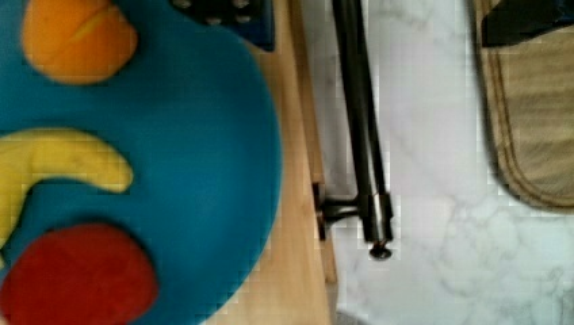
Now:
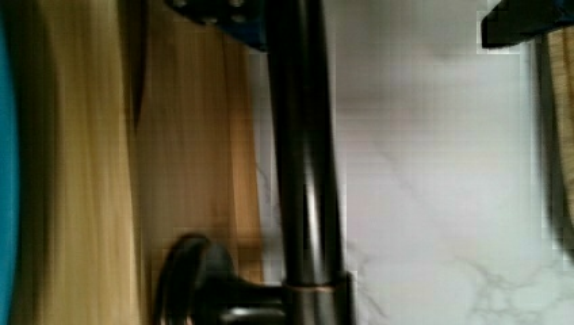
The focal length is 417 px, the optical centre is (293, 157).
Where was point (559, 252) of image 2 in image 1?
[496, 185]
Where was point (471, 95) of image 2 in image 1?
[443, 99]
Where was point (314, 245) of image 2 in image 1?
[372, 176]
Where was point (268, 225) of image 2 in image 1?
[328, 181]
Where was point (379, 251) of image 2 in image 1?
[395, 192]
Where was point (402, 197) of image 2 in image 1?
[407, 159]
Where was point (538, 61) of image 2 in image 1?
[479, 79]
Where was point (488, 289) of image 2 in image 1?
[457, 208]
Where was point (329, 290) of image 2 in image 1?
[380, 196]
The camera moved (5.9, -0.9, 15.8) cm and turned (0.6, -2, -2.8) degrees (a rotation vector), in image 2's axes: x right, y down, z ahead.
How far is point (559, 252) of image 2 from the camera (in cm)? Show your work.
Match in image 1: (496, 185)
Lens distortion: small
Corrected for the turn = (496, 185) rotated by (-0.6, 2, 2.8) degrees = (513, 200)
Disparity in y = 200 - 252 = -52 px
Pixels from centre = 200 - 157 = 43 px
Depth = (focal length * move down - pixels from centre * move ahead) / disparity = (417 * (-0.9) - 43 * 15.8) / (-52) = (-375.3 - 679.4) / (-52) = -1054.7 / (-52) = 20.3 cm
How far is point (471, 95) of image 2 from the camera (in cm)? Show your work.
Match in image 1: (443, 99)
Lens distortion: small
Corrected for the turn = (443, 99) rotated by (-0.6, 2, 2.8) degrees = (462, 111)
Disparity in y = 111 - 95 = 16 px
Pixels from centre = 111 - 157 = -46 px
Depth = (focal length * move down - pixels from centre * move ahead) / disparity = (417 * (-0.9) - (-46) * 15.8) / 16 = (-375.3 - (-726.8)) / 16 = 351.5 / 16 = 22.0 cm
